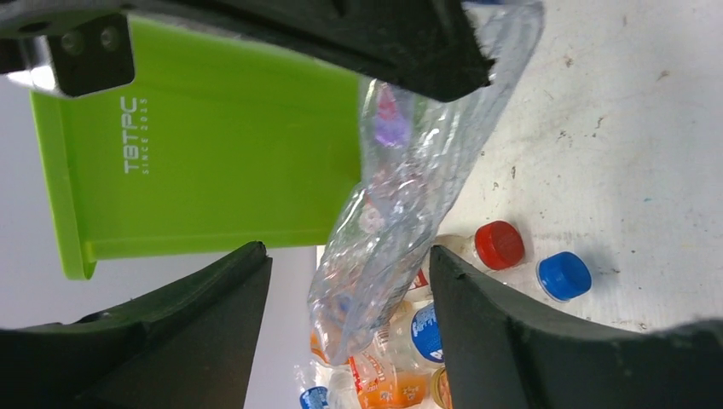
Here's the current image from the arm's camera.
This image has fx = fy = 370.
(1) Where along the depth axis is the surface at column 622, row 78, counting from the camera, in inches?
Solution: 9.7 inches.
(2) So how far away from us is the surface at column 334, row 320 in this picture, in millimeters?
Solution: 144 millimeters.
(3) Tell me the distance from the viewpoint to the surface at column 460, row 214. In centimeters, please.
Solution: 39.0 centimeters.
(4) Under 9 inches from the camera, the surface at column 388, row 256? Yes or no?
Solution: Yes.
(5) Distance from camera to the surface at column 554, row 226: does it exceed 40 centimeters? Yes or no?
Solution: No.
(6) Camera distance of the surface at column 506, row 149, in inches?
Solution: 13.2 inches.
